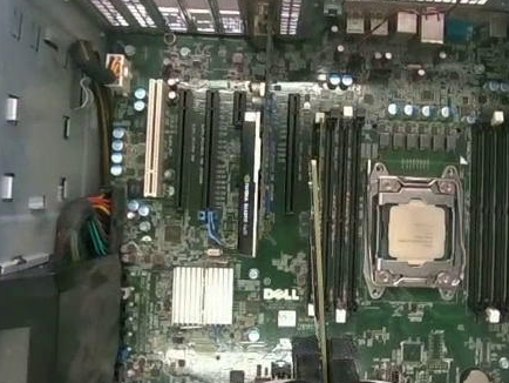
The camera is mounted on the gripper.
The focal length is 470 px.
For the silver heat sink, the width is 43mm.
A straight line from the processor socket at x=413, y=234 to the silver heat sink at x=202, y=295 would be 163mm long.
